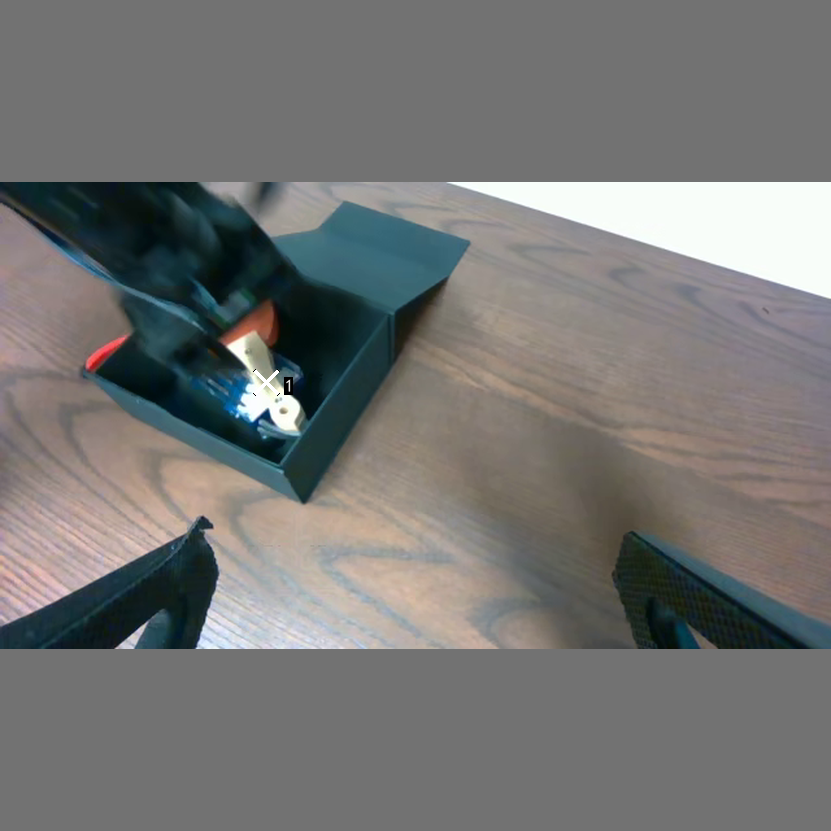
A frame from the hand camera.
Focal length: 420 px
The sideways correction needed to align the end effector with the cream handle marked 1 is 0.14 m to the left.
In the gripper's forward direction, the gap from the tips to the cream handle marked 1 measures 0.30 m.
